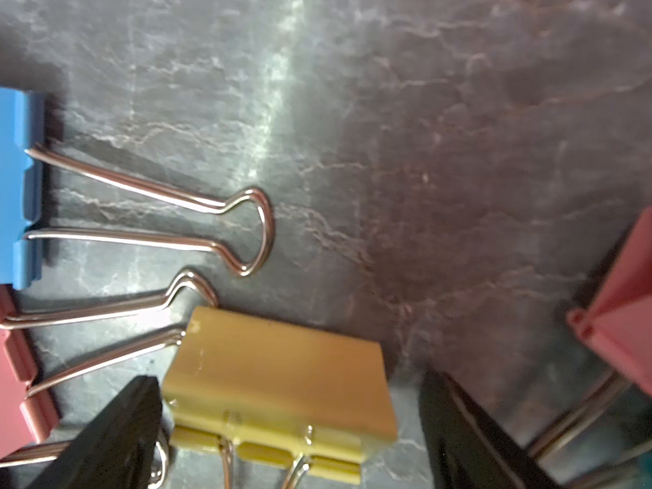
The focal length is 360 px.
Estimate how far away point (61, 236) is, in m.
0.106
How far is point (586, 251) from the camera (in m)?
0.085
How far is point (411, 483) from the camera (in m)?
0.104
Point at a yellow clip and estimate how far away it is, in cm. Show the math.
Pixel: (279, 373)
Opposite edges: (165, 402), (380, 446)
Apparent size = sqrt((380 - 165)^2 + (446 - 402)^2) = 219 px
Actual size: about 4.8 cm
Depth = focal length * actual size / apparent size = 360 * 4.8 / 219 = 7.9 cm
